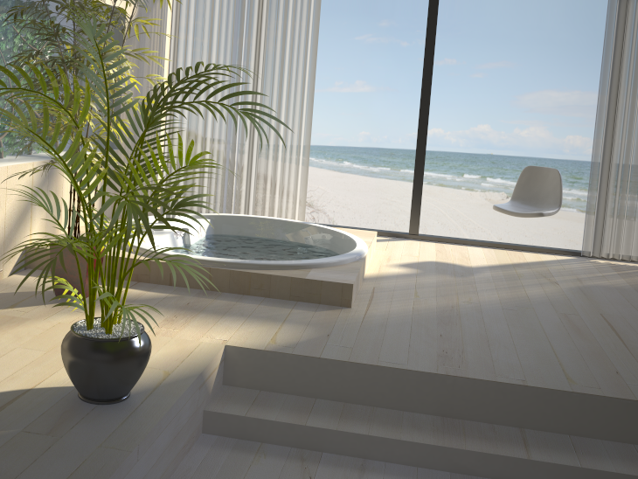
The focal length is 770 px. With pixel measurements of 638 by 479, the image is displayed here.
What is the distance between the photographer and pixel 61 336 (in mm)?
3217

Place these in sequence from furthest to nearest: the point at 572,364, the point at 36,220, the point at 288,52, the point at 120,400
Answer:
the point at 288,52
the point at 36,220
the point at 572,364
the point at 120,400

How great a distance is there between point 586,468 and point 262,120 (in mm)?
1681

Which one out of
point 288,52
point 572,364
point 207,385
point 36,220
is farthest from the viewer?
point 288,52

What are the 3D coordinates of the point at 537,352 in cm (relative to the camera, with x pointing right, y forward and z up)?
(97, 356, -50)

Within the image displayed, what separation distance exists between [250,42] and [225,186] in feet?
3.81

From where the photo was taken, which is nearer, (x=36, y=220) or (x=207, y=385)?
(x=207, y=385)

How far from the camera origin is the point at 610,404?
3095 millimetres

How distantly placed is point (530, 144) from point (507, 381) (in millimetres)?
13266

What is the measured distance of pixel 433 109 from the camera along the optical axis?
15947 mm

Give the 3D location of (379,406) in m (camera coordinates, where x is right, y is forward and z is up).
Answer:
(0.24, 3.23, -0.67)

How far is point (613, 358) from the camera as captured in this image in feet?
11.7

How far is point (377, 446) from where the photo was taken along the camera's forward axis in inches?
117

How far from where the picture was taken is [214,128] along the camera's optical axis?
607cm

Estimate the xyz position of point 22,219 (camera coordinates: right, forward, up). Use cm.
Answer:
(-162, 417, 11)

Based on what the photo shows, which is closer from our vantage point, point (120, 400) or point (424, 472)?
point (120, 400)

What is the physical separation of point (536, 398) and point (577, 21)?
13577mm

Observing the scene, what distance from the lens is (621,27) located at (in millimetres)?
5520

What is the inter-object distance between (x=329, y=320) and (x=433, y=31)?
9.69 feet

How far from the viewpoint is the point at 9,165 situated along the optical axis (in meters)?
3.96

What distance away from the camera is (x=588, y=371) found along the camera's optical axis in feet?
11.1

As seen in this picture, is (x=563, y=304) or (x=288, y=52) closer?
(x=563, y=304)

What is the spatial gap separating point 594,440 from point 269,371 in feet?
4.24
